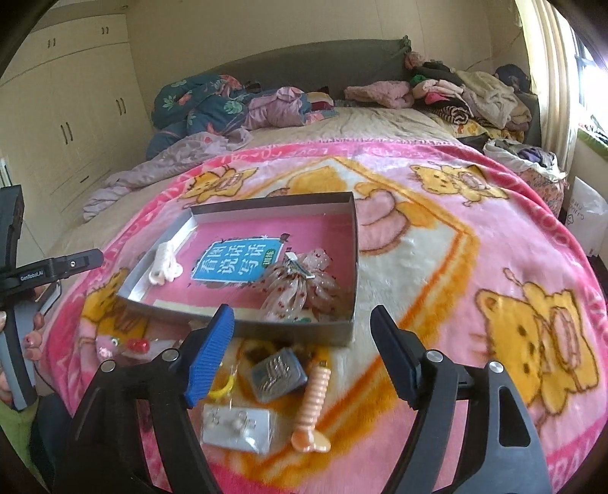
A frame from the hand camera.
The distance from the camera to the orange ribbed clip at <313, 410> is 14.9cm.
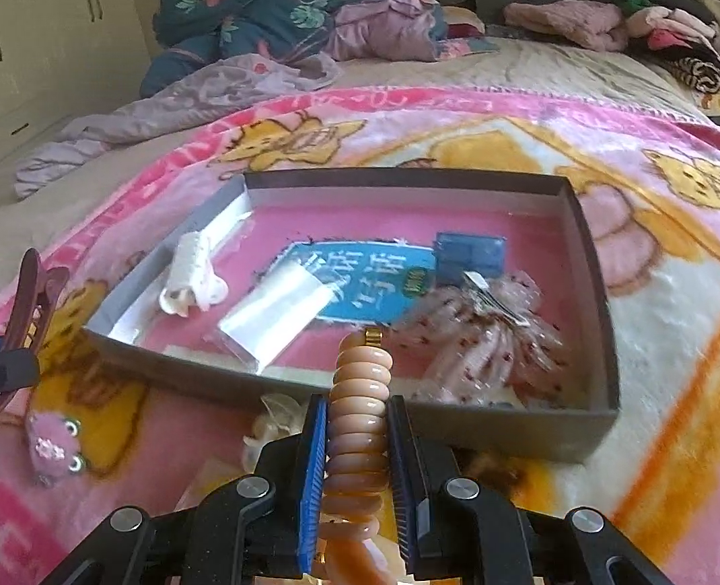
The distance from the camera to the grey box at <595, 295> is 20.1cm.
